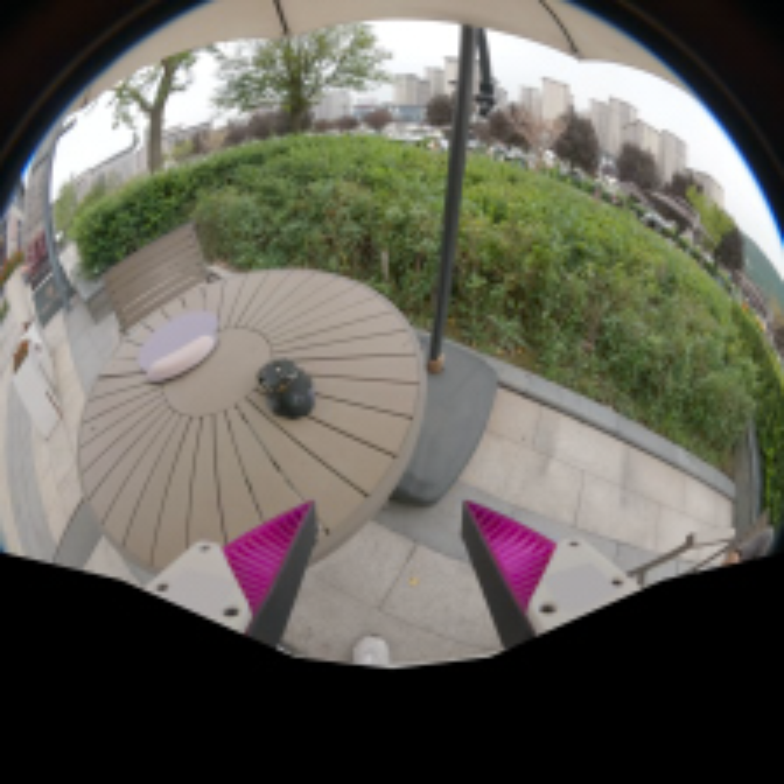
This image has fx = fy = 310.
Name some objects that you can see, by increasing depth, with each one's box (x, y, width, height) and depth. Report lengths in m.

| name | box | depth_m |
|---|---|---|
| black cat figurine | [259, 360, 56, 60] | 0.455 |
| black umbrella pole | [427, 24, 53, 350] | 0.676 |
| gray umbrella base | [392, 340, 105, 168] | 1.469 |

